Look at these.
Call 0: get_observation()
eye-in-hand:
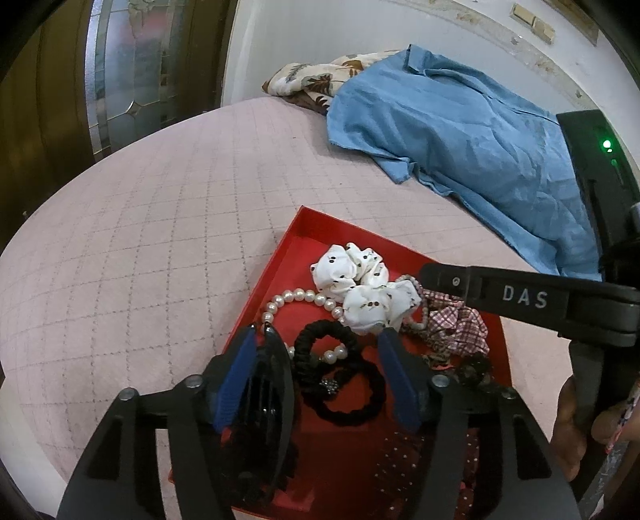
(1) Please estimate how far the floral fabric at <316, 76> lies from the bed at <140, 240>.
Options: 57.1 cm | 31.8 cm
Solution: 57.1 cm
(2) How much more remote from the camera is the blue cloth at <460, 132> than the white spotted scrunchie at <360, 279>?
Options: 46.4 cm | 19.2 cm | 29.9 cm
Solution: 19.2 cm
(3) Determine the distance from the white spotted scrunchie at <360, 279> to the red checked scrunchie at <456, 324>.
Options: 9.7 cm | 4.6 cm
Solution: 9.7 cm
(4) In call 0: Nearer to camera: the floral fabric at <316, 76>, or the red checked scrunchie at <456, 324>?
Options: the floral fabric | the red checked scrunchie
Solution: the red checked scrunchie
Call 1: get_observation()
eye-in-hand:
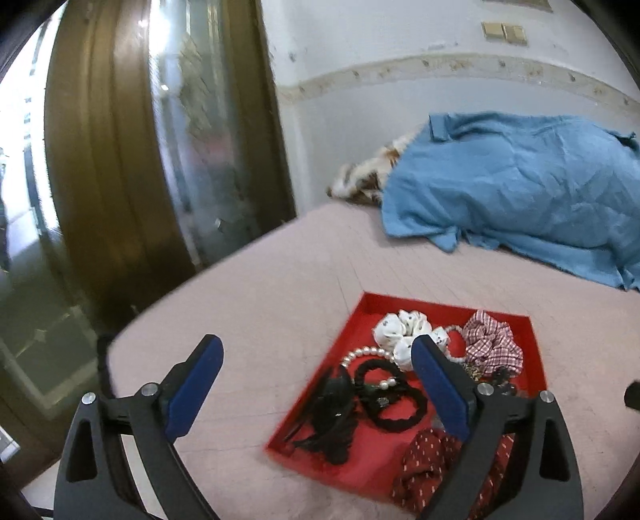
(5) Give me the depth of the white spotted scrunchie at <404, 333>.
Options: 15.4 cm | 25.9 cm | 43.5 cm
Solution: 25.9 cm
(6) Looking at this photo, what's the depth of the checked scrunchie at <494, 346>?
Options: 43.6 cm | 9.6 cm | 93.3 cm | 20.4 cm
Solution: 20.4 cm
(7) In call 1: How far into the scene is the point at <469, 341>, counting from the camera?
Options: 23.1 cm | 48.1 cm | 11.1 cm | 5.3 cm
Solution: 23.1 cm
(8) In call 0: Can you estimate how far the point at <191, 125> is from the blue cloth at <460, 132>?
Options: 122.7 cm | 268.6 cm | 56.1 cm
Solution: 56.1 cm
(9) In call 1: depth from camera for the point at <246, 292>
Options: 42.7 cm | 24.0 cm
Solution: 42.7 cm
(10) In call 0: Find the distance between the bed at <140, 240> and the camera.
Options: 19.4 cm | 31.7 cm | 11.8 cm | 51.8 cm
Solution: 19.4 cm
